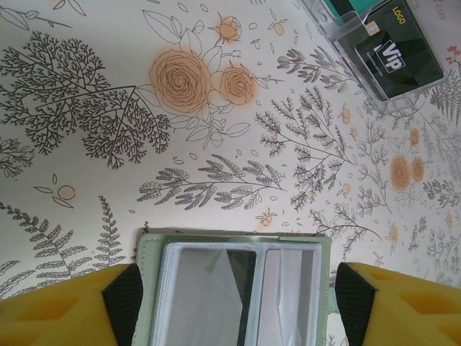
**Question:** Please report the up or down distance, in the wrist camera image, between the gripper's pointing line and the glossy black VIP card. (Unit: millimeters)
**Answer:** up: 62mm

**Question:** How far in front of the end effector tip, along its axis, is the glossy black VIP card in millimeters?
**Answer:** 197mm

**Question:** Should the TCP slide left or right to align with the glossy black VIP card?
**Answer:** right

